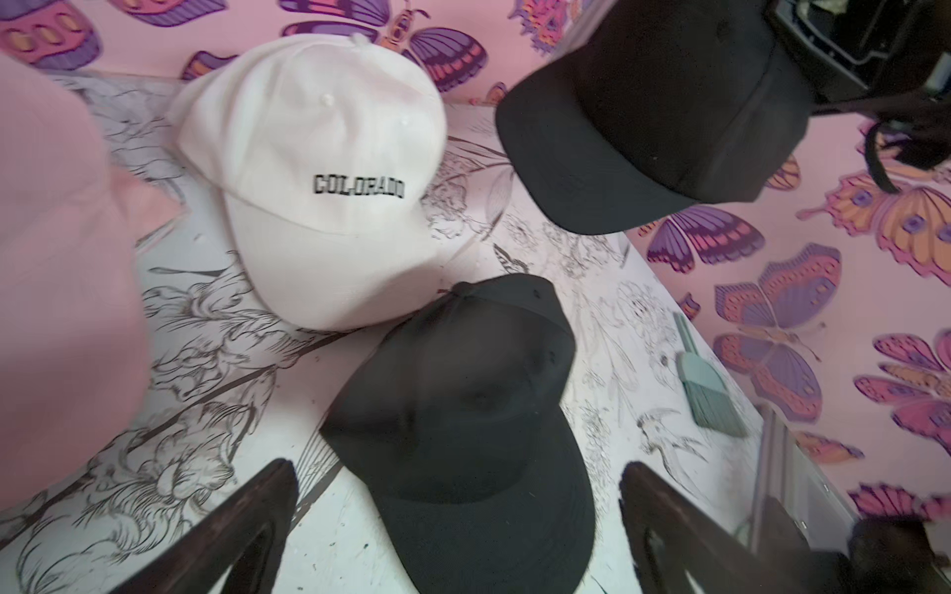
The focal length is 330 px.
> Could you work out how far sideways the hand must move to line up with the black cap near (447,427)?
0.3 inches left
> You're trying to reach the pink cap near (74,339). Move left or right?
left
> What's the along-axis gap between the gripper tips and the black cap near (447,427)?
approximately 3.0 inches
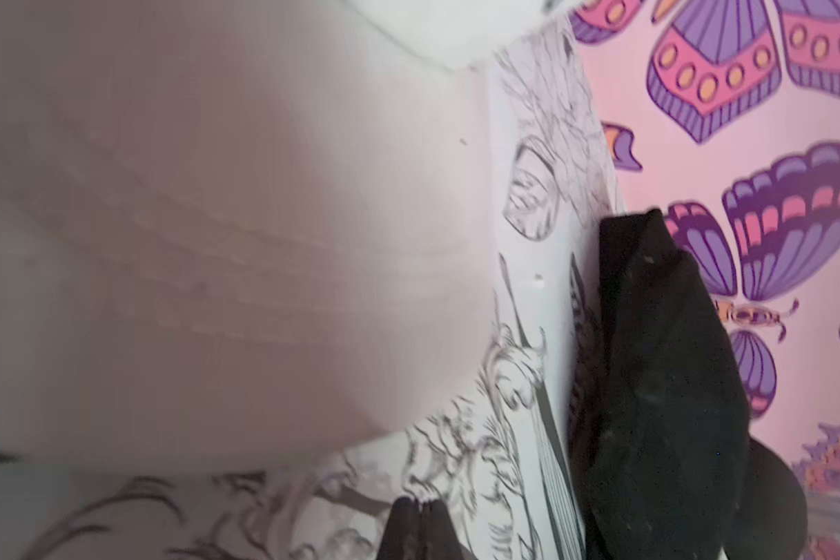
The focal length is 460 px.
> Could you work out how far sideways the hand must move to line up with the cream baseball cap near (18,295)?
2.2 inches left
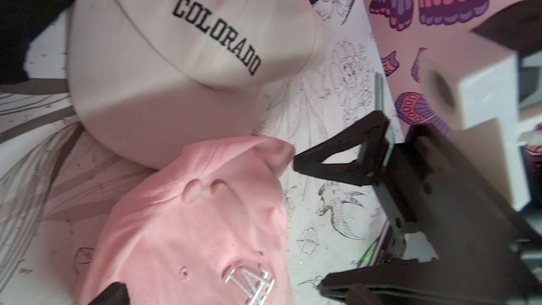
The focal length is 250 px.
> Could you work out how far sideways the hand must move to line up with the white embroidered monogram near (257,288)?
0.6 inches right
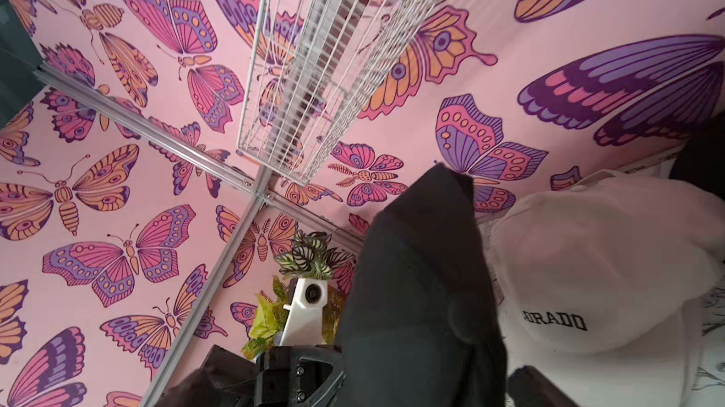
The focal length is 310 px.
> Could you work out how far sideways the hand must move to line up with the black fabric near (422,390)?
1.0 inches right
